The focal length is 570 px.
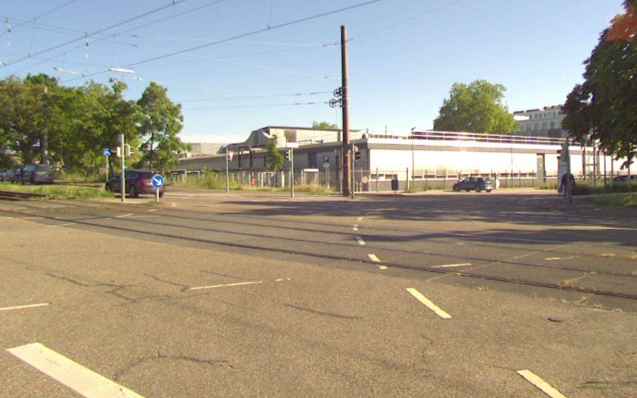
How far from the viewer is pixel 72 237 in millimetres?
14458

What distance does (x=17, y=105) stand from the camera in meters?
71.6

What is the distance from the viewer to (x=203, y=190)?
1929 inches

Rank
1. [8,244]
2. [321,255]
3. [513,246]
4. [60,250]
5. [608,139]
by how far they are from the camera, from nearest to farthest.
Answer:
[321,255]
[513,246]
[60,250]
[8,244]
[608,139]

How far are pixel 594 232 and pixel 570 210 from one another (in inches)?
455

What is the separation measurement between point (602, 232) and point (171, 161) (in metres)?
46.6

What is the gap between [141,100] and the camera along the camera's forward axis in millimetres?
57452

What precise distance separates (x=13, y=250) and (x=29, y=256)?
130 centimetres

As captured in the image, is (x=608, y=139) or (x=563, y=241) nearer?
(x=563, y=241)

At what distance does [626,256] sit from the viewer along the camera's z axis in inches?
384

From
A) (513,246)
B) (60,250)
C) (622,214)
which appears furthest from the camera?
(622,214)

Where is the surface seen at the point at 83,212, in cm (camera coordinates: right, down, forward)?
(-944, 49, 2366)

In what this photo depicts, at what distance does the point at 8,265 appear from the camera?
33.5 ft

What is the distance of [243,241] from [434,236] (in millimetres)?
4521

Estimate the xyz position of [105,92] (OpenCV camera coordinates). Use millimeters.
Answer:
(-27033, -13194, 73430)

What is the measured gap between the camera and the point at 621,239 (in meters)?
12.5

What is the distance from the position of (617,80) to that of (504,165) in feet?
161

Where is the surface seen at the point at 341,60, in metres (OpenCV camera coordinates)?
(1.54, -8.95, 37.18)

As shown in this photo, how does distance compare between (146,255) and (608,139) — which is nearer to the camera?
(146,255)

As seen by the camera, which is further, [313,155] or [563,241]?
[313,155]

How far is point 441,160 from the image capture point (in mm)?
67832

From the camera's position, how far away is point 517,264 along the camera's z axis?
9.20m

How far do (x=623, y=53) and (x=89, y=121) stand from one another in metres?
47.5
